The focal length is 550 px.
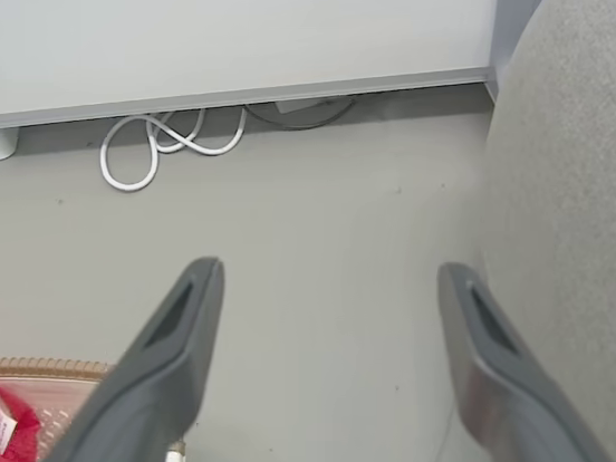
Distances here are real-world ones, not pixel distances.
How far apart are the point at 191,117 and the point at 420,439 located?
545 mm

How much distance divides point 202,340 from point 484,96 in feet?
2.47

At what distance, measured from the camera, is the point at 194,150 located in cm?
74.8

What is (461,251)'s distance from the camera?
1.888ft

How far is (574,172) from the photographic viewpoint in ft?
0.80

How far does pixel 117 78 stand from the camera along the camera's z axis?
678mm

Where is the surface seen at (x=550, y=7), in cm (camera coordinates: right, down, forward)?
(14.0, -13.0, 31.0)

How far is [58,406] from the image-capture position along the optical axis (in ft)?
1.20

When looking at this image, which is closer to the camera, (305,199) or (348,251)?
(348,251)

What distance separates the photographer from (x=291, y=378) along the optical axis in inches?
19.60

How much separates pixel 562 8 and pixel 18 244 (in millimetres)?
624

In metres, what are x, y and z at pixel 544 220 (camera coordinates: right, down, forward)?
(0.121, -0.005, 0.275)

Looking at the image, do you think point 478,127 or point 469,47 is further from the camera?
point 478,127

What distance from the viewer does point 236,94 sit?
0.69 m

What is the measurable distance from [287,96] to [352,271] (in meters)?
0.26

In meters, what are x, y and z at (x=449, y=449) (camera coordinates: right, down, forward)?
(0.116, 0.181, 0.437)

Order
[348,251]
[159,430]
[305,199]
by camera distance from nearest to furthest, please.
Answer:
[159,430]
[348,251]
[305,199]

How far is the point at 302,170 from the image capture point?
0.70m

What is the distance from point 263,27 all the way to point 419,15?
17.7 cm

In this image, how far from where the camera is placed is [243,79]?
26.76 inches

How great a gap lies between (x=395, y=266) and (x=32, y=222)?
0.45 m

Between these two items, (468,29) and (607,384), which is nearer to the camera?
(607,384)

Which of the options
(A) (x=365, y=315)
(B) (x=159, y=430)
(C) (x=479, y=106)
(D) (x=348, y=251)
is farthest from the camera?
(C) (x=479, y=106)
